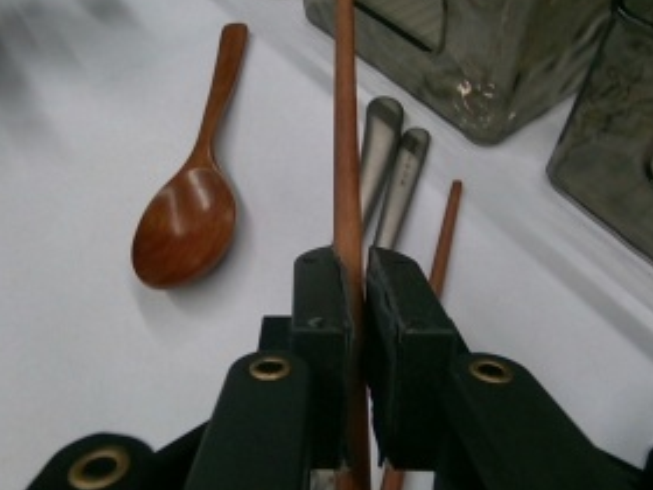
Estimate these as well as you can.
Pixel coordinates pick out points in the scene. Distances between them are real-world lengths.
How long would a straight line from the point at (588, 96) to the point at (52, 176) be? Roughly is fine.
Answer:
about 0.24 m
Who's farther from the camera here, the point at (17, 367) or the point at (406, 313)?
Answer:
the point at (17, 367)
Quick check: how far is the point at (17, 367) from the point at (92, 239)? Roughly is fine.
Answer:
about 0.06 m
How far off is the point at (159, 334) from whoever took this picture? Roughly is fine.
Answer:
about 0.19 m
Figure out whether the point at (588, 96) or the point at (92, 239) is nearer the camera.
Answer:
the point at (588, 96)
